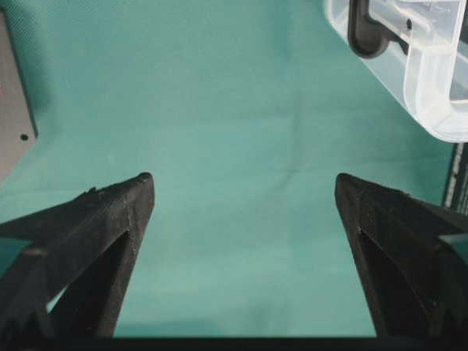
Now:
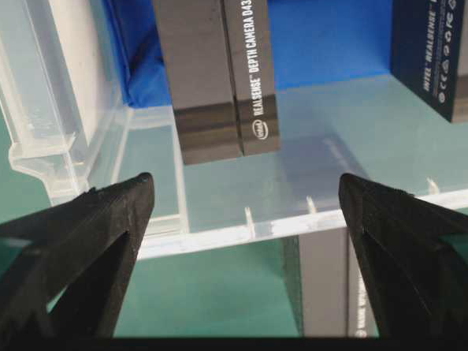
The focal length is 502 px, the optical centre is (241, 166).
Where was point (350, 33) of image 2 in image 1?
out of view
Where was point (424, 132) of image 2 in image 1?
out of view
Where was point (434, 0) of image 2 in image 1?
out of view
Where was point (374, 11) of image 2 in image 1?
out of view
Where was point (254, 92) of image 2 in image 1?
out of view
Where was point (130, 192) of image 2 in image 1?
on the gripper
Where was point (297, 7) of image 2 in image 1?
out of view
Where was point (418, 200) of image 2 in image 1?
on the gripper
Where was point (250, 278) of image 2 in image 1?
hidden
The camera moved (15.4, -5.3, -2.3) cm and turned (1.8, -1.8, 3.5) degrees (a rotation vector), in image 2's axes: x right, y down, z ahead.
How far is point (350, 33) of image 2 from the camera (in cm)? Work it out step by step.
Same point in image 1: out of view, so can't triangulate
Depth ≈ 33.2 cm
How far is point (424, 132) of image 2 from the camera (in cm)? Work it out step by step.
Same point in image 1: out of view, so can't triangulate
Depth ≈ 29.2 cm
